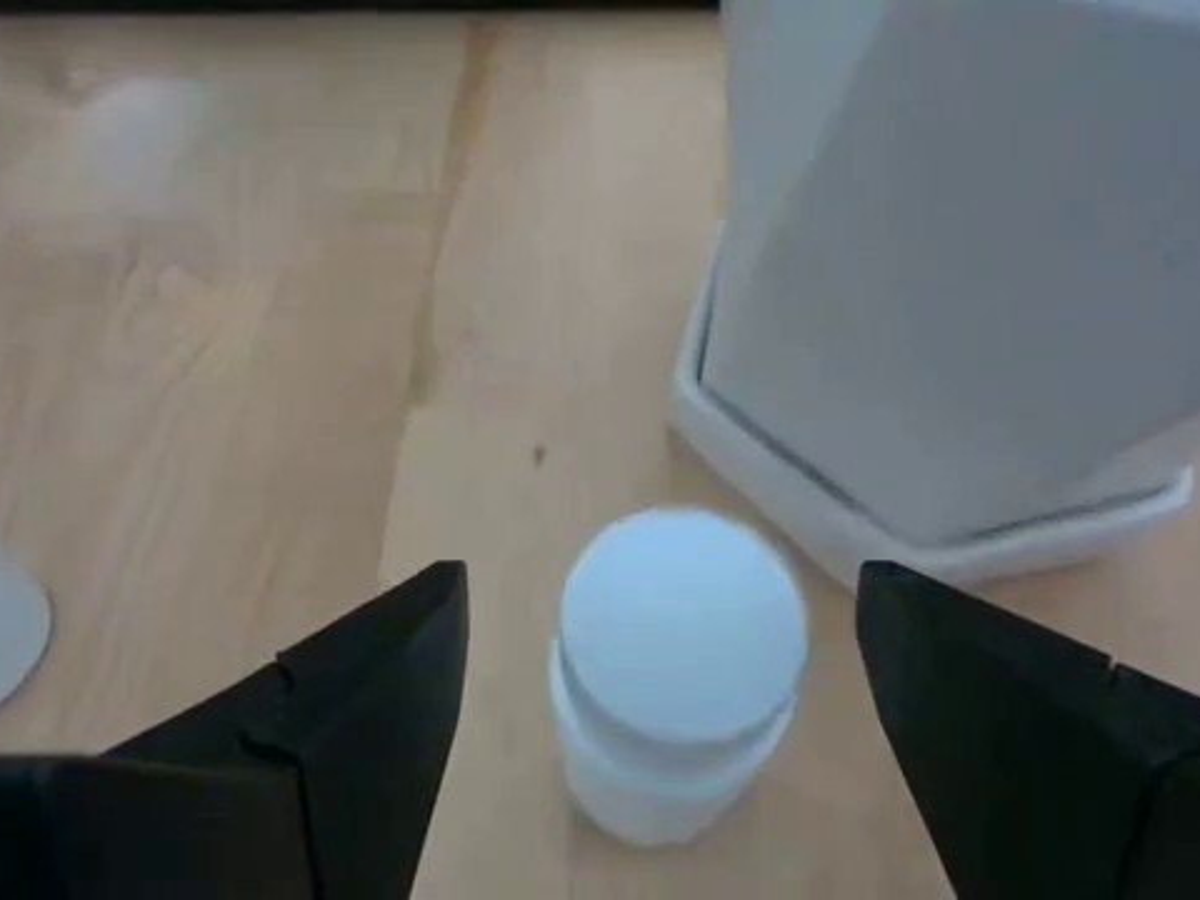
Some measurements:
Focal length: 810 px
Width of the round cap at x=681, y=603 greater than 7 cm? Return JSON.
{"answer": false}
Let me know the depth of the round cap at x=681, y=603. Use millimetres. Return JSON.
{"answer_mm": 116}
